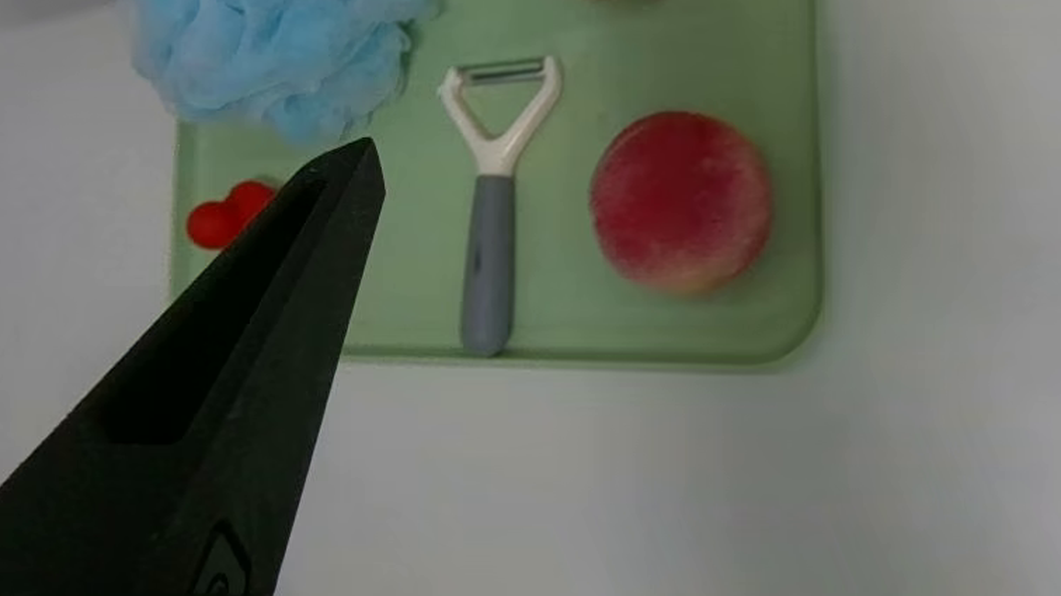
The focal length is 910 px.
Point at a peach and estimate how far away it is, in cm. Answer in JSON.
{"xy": [682, 191], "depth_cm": 33.7}
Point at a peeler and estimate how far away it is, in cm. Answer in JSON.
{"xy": [496, 149], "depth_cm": 43.2}
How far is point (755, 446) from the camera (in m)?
0.384
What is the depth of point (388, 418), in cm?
46.1
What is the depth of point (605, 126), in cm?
42.4
